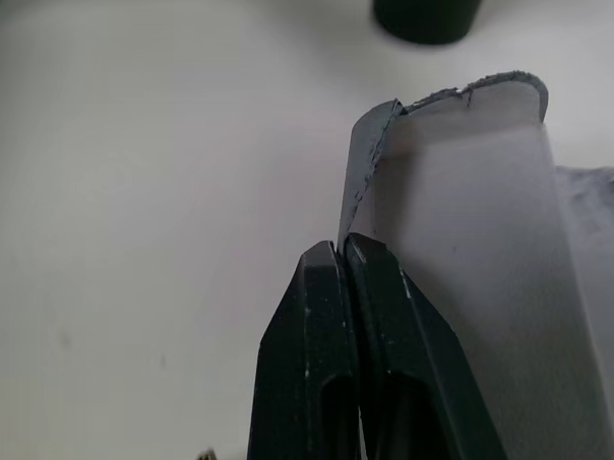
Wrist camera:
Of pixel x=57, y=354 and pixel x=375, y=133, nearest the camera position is pixel x=375, y=133.
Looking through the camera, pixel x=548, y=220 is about 4 inches away.
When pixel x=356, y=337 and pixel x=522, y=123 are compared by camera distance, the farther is pixel x=522, y=123.
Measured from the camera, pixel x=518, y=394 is 3 inches away.
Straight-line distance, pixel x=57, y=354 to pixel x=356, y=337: 5 inches.
